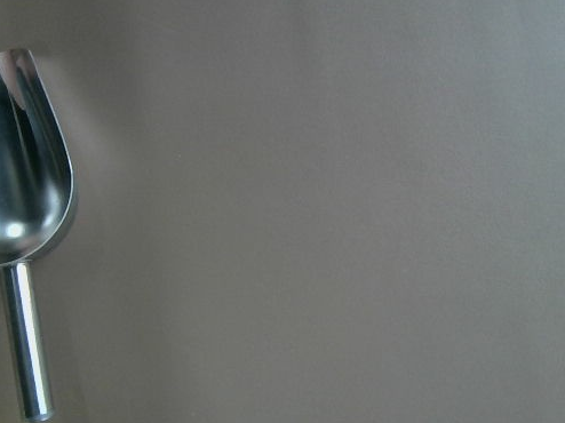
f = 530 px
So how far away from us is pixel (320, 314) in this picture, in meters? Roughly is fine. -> Roughly 0.36 meters from the viewpoint.
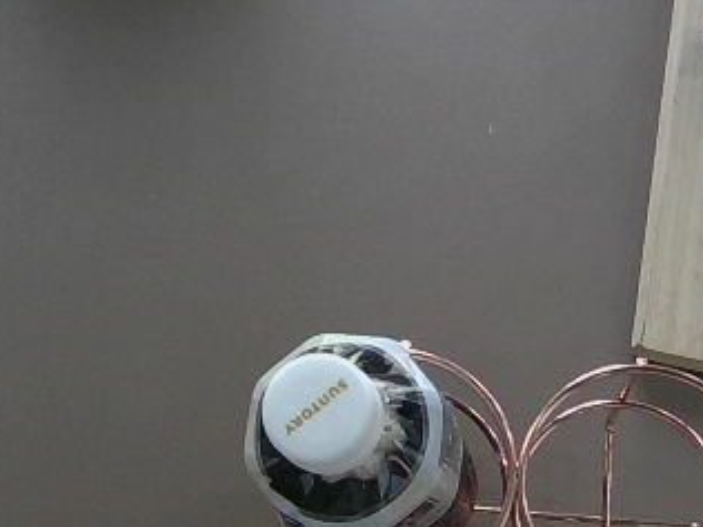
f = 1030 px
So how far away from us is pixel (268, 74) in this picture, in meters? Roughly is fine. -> Roughly 0.56 meters from the viewpoint.
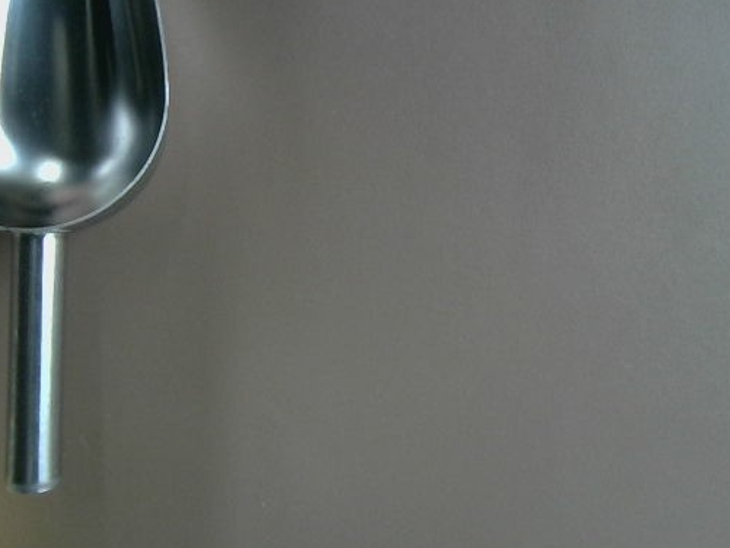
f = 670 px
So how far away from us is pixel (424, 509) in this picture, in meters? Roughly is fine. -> Roughly 0.31 meters from the viewpoint.
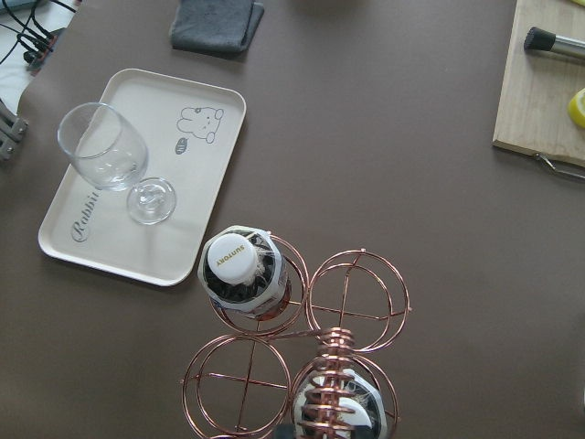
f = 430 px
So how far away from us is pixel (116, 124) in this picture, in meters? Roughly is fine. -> Roughly 0.44 meters from the viewpoint.
